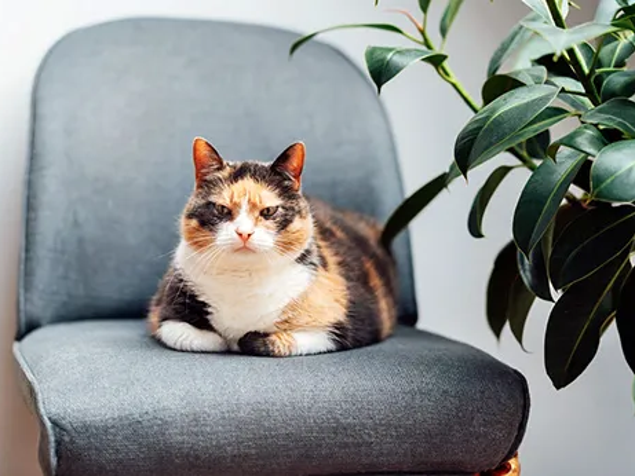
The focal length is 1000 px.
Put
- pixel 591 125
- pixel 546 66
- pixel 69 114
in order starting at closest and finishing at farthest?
1. pixel 591 125
2. pixel 546 66
3. pixel 69 114

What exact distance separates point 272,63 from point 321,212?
1.20 feet

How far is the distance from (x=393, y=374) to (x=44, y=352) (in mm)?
494

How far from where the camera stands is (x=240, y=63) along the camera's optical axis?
1.88m

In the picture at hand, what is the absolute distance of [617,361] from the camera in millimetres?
2220

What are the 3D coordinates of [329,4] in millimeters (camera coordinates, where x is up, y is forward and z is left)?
(498, 2143, -26)

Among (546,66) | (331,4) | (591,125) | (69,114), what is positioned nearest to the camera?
(591,125)

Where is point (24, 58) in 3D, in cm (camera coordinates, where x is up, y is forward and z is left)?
(35, 196, 57)

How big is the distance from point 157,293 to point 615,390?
1.15 m

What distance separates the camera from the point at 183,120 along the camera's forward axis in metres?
1.82

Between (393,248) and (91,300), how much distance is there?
547 mm

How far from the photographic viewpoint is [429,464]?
122cm

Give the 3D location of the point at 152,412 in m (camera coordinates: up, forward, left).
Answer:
(-0.20, 1.13, 0.19)

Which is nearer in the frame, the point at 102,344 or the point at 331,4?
the point at 102,344

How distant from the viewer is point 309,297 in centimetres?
141

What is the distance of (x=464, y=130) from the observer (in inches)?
47.2

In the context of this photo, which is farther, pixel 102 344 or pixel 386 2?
pixel 386 2

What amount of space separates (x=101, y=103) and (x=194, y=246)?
0.50 meters

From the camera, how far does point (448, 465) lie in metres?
1.23

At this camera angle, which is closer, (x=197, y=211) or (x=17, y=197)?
(x=197, y=211)

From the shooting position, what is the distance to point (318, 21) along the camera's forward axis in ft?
7.01

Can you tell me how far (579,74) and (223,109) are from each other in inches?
28.6

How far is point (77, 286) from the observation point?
1726 mm
